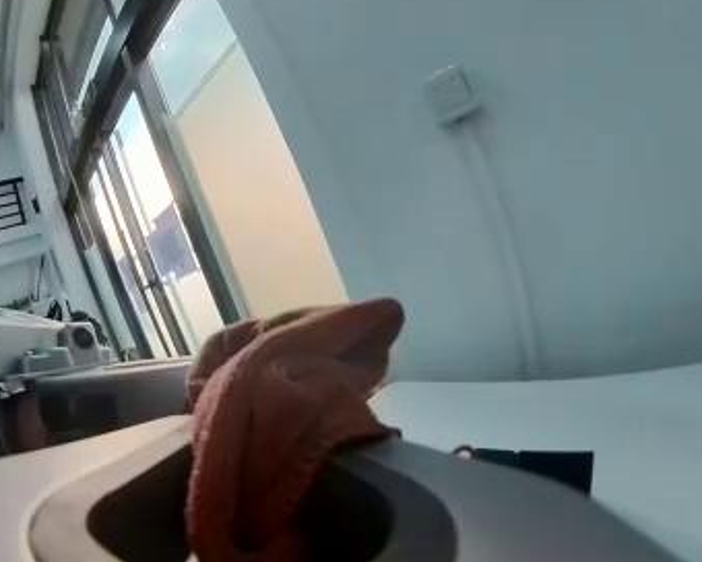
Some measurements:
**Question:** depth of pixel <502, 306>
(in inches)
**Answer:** Approx. 24.7in.

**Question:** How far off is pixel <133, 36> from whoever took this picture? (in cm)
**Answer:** Approx. 113.8cm.

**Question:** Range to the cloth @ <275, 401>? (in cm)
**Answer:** Approx. 8.5cm.

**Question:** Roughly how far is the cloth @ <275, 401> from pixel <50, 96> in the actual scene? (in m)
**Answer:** Approx. 4.367m.

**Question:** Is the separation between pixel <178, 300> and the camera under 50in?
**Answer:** No.

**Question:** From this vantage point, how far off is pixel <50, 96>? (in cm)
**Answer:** Approx. 206.4cm.

